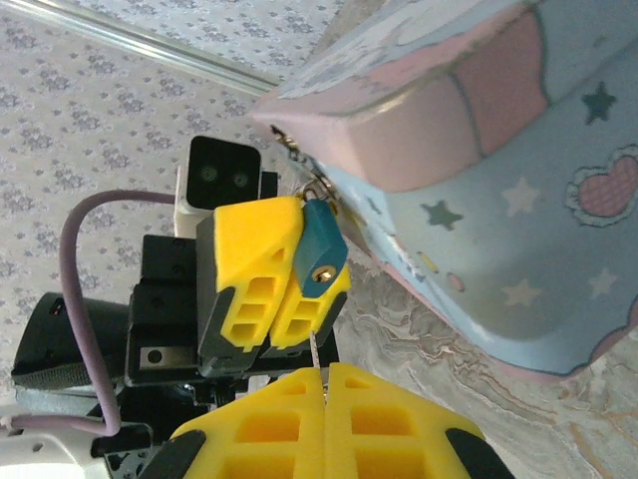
quick q: the tin near <518, 200> farther from cam than the padlock near <319, 254>? Yes or no?
No.
I need the actual distance from the tin near <518, 200> to the padlock near <319, 254>, not the on-screen one.
About 2.7 in.
What's the depth to point <272, 439>?
The depth is 2.9 in.
If you stretched a string from point <136, 141> straight to point <68, 282>, how long would it be?
25.8 in
Work out how far point <578, 403> is from the camera's viewpoint.
Somewhere near 5.9 in.
